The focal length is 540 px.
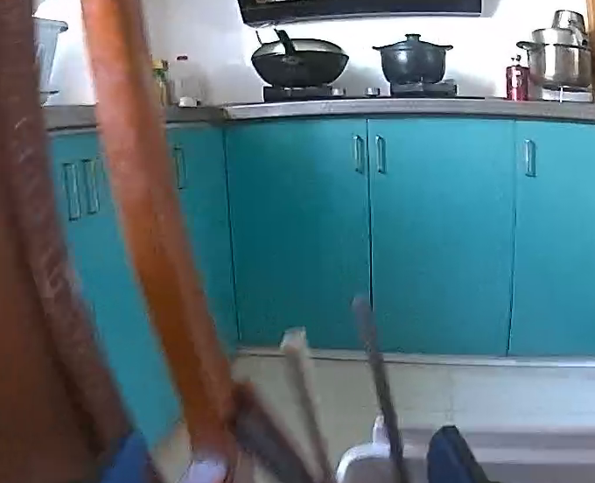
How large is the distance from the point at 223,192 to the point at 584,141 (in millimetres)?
1105

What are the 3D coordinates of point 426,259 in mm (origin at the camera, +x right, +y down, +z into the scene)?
(386, 49, 1585)

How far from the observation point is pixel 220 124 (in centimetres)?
158.2

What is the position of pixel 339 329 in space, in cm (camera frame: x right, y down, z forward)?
(13.4, 27.5, 167.9)

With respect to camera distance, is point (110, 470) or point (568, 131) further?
point (568, 131)

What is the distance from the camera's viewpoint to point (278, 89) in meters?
1.743

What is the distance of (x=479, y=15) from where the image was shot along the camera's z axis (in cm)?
186.9

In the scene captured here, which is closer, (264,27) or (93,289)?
(93,289)

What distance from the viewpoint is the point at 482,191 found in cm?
151.6

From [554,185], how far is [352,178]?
0.609m

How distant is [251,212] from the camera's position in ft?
5.411

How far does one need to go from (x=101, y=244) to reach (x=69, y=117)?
254mm

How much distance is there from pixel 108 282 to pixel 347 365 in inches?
36.60

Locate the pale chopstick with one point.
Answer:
[306,402]

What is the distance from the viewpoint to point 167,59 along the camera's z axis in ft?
6.673

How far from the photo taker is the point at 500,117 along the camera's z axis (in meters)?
1.461

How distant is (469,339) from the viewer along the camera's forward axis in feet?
5.288

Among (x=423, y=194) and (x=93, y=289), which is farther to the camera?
(x=423, y=194)
